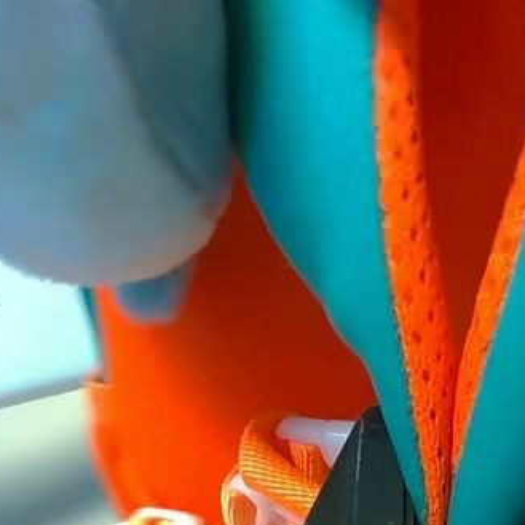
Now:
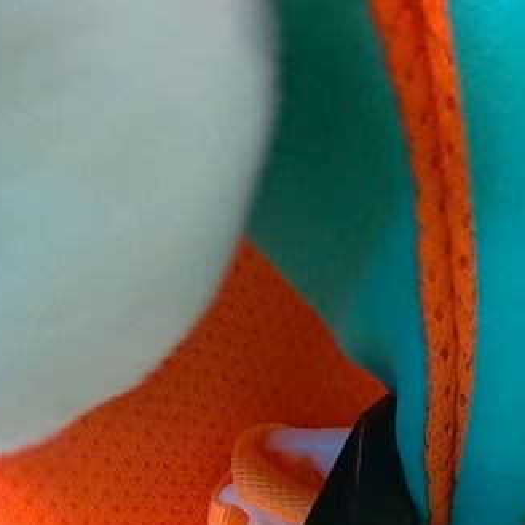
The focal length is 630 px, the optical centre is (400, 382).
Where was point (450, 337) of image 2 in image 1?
moved
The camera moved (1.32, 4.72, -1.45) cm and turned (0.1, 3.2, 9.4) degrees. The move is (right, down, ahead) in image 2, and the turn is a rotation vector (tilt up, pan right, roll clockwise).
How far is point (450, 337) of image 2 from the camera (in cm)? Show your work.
Match in image 1: it moved, so can't triangulate
Estimated depth: about 7.6 cm
